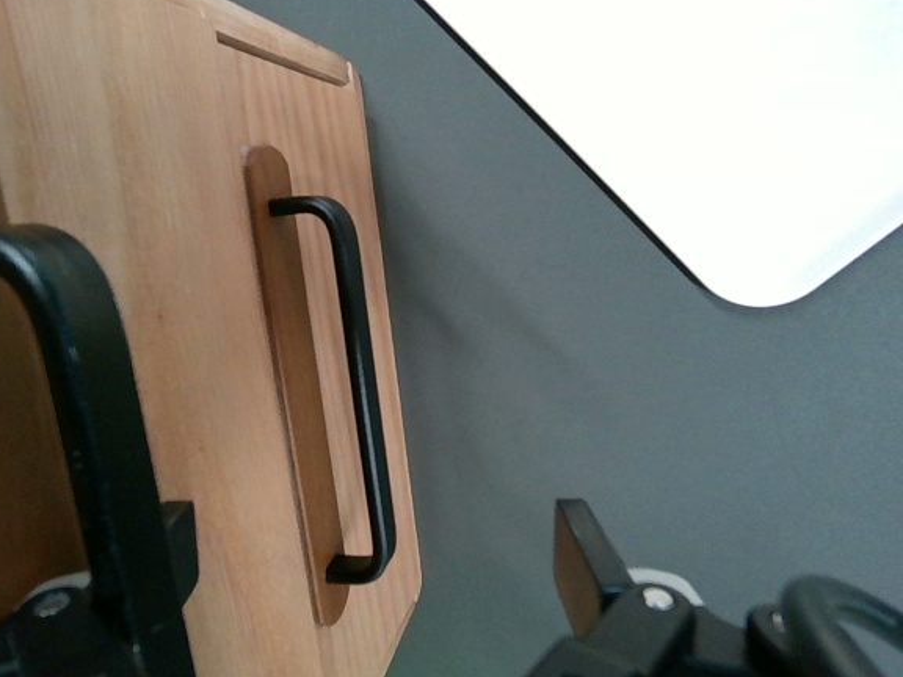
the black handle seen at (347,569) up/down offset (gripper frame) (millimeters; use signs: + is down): 76
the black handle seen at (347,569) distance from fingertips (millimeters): 125
